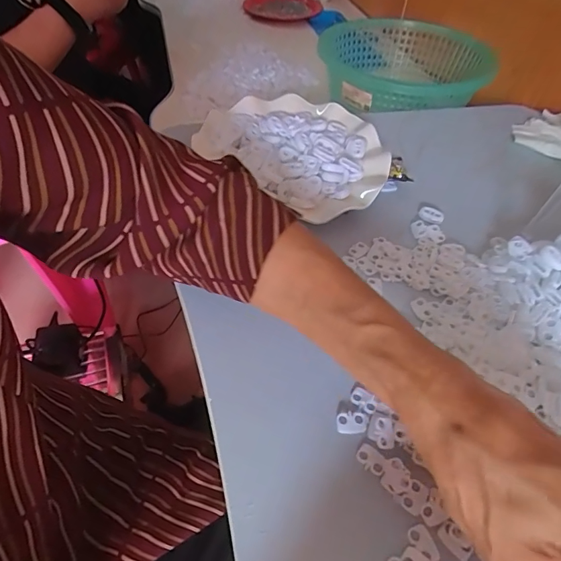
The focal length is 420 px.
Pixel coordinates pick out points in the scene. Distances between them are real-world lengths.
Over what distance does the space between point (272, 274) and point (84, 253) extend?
119 mm

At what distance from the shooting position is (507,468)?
0.164m

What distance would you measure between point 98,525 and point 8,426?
0.131 metres

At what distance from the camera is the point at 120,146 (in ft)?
0.761

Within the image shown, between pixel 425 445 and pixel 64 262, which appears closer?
pixel 425 445

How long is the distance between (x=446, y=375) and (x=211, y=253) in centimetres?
15.4

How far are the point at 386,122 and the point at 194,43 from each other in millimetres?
542

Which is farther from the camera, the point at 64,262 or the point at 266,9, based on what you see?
the point at 266,9

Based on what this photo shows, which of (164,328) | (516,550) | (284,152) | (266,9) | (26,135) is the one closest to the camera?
(516,550)

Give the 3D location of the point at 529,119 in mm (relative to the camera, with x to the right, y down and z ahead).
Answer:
(295, -191, 500)

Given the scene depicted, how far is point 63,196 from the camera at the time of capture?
22.7 centimetres

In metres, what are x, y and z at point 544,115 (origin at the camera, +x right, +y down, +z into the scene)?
(0.318, -0.199, 0.508)

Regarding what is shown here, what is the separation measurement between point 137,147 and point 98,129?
24 millimetres

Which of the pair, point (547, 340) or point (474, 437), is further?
point (547, 340)

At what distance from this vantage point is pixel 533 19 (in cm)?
53.2

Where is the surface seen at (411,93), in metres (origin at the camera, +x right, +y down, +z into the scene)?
(0.158, -0.226, 0.511)

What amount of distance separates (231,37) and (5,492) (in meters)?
0.899

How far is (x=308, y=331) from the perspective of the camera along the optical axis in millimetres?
243

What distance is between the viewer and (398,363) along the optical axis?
7.93 inches

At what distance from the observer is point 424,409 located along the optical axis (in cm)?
18.7

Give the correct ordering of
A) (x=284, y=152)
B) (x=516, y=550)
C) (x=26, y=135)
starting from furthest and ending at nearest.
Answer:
(x=284, y=152), (x=26, y=135), (x=516, y=550)

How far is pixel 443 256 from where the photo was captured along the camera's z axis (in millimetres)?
352

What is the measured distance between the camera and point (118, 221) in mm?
252
